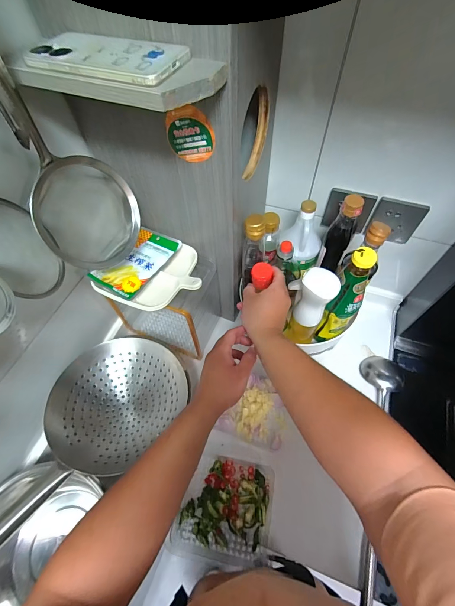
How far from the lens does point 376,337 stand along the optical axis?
31.79 inches

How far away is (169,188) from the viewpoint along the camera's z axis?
468mm

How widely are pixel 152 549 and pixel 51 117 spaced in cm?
55.2

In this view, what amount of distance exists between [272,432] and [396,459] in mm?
369

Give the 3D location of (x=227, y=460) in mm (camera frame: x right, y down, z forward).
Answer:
(0, 313, 573)

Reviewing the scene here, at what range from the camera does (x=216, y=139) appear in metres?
0.365

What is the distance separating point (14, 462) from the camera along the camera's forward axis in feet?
1.734

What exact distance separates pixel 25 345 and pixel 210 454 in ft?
1.316

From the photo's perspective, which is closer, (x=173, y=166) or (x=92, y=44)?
(x=92, y=44)

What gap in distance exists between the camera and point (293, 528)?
1.632 ft

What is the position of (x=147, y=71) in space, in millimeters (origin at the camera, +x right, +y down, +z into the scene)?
(-73, -211, 262)

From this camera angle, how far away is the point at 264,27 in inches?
13.60

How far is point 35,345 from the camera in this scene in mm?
492

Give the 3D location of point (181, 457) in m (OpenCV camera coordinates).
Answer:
(-0.053, 0.181, 0.336)

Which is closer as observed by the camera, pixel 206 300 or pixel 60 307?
pixel 60 307

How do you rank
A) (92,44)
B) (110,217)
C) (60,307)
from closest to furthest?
(92,44), (110,217), (60,307)

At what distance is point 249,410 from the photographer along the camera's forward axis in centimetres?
60.7

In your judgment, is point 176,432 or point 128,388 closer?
point 176,432

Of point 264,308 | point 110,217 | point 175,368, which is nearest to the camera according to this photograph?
point 264,308

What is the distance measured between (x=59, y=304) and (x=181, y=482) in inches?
14.49

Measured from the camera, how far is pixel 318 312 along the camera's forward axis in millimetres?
494

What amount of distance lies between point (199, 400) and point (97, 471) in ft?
0.894

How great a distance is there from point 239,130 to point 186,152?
78 mm
